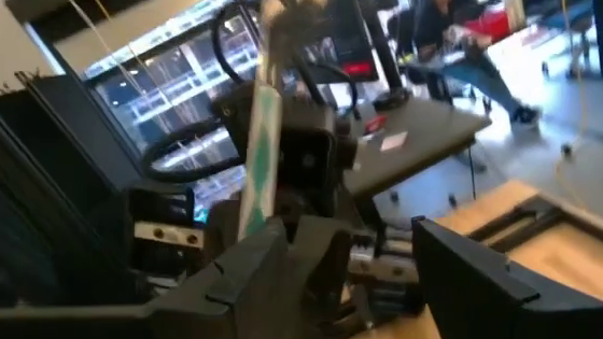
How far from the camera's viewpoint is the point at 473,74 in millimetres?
2459

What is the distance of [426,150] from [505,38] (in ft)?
6.003

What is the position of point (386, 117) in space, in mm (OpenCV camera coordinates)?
(281, -171, 1141)

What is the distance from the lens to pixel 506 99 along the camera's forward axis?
252.3 cm

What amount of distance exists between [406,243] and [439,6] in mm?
2901

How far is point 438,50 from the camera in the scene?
2448 mm

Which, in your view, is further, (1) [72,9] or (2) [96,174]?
(1) [72,9]

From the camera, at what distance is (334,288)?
188 mm

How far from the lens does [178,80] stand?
11.949ft

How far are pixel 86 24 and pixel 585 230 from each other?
4047 millimetres

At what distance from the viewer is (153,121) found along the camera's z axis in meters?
3.738

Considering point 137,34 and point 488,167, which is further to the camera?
point 137,34

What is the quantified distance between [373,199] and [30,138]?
2.489 m

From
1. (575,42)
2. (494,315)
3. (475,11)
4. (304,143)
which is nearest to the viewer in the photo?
(494,315)

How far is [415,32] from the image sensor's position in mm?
2735

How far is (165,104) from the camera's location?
369.9cm

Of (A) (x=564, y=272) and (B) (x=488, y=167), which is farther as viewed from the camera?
(B) (x=488, y=167)

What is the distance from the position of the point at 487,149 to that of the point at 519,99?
0.457m

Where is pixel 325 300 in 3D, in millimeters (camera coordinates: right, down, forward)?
(13, 71, 188)

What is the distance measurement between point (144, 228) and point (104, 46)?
389.9cm

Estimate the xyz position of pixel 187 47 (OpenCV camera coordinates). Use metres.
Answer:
(-1.130, -1.217, 3.557)

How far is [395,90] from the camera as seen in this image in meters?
1.228

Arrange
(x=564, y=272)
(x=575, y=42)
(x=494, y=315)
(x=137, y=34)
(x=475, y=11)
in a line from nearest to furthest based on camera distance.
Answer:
(x=494, y=315), (x=564, y=272), (x=475, y=11), (x=575, y=42), (x=137, y=34)
